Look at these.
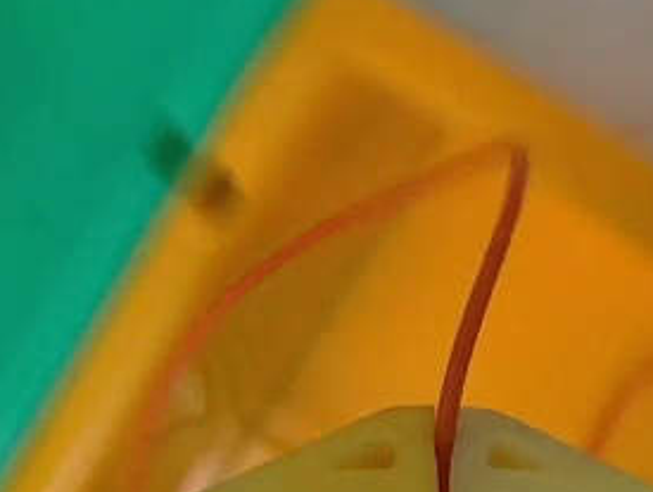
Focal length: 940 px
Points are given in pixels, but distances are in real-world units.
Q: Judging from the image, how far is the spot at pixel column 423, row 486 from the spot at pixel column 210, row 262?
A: 5.8 centimeters
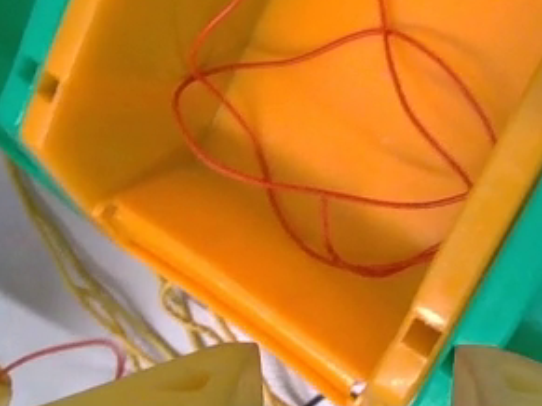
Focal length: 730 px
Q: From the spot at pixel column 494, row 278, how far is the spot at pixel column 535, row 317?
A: 8.2 centimeters
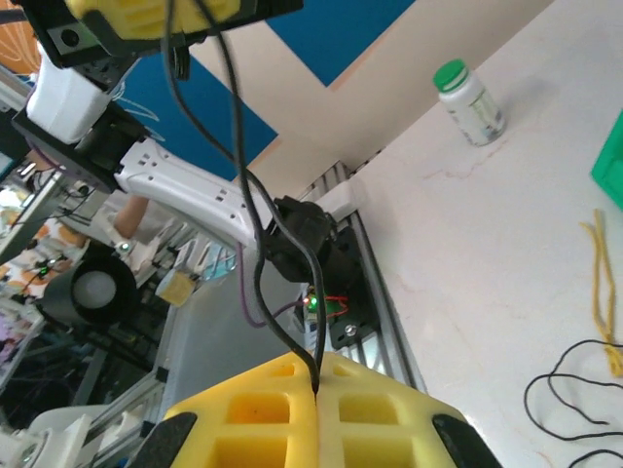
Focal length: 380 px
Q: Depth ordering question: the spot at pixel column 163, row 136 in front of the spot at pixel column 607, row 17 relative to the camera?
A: No
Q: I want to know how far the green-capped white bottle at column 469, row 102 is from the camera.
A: 45.1 centimeters
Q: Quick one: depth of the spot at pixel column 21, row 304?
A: 264.7 centimeters
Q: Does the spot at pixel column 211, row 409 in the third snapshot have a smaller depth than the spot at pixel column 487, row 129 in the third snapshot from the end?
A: Yes
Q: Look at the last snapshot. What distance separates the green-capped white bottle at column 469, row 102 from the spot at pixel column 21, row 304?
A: 317.7 centimeters
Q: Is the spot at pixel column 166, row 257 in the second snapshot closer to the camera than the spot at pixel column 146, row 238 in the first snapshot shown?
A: No
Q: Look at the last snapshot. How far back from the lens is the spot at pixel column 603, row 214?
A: 33.4 centimeters
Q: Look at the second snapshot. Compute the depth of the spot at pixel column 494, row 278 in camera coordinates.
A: 14.7 centimeters
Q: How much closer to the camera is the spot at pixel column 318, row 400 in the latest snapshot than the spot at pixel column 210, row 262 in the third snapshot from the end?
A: 6.0 centimeters
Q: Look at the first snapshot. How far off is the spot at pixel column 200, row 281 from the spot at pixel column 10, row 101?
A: 12.0 centimeters
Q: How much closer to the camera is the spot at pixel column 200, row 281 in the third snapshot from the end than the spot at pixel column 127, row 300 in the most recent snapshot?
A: 59.1 centimeters
